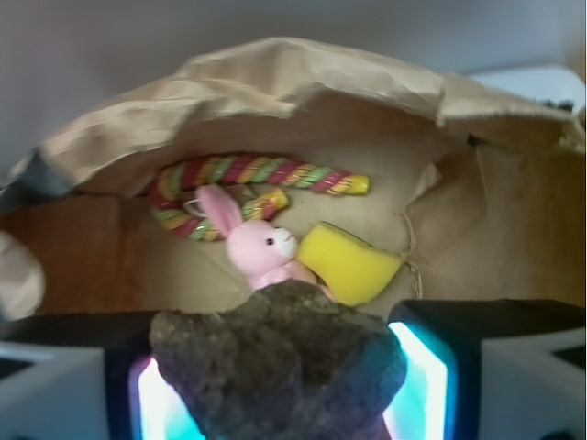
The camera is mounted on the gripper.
Hey, which is nearer the camera, pixel column 160, row 87 or pixel column 121, row 220? Reply in plain English.
=> The closer one is pixel column 160, row 87.
what depth is pixel column 89, row 221 at
(in inches) A rough figure will do. Reply in plain English.
=> Depth: 8 inches.
Distance of pixel column 97, row 227 relative to pixel column 288, row 258? (in inches) A rough figure will do. Reply in plain English.
=> The distance is about 5 inches.
